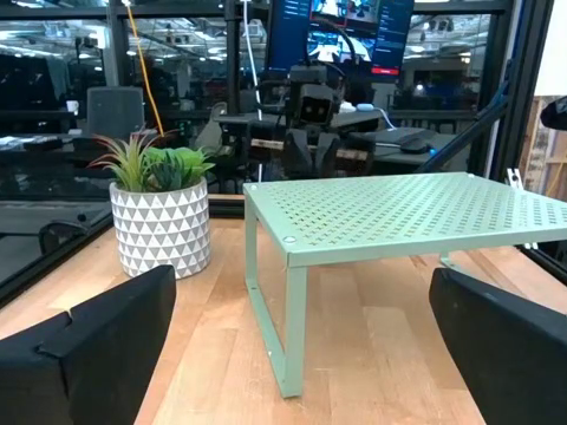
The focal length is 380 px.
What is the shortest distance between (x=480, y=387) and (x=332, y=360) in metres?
0.302

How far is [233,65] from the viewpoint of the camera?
4.376 feet

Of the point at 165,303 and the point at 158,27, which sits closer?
the point at 165,303

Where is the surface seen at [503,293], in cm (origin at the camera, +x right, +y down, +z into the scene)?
(5.0, 1.8, 8.9)

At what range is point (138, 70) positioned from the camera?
3.436m

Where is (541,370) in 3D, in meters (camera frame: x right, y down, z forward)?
(0.046, 0.028, 0.070)

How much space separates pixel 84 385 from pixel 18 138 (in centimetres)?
260.8

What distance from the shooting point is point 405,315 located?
0.450m

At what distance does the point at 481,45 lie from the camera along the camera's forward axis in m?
3.376

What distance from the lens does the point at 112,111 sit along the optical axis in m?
2.966

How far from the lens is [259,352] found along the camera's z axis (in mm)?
380

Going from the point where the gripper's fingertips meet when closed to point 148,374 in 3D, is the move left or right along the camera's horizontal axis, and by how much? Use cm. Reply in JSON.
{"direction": "left", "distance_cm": 3.7}

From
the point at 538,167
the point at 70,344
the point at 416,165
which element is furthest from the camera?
the point at 538,167

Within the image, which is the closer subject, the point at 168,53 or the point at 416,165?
the point at 416,165

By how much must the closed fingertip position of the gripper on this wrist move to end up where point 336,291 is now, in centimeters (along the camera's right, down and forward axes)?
(6.3, 8.2, 39.4)

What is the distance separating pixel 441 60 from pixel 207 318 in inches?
142.82

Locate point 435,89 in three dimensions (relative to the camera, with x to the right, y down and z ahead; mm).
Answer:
(1353, -1105, 3490)

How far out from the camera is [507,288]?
1.711ft

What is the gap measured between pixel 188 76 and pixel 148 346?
3649 millimetres

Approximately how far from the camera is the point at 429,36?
3.356 m

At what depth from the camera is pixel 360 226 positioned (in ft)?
1.064

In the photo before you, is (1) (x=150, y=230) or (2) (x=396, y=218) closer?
(2) (x=396, y=218)

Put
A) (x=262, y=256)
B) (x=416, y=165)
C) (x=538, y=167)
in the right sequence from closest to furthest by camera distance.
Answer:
1. (x=262, y=256)
2. (x=416, y=165)
3. (x=538, y=167)

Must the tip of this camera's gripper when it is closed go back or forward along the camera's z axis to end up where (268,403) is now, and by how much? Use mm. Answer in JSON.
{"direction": "forward", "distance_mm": 208}

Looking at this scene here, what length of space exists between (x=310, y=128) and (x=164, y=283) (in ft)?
1.605

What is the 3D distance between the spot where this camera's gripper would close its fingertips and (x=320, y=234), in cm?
19.3

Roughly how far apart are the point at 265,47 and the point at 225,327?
3.138ft
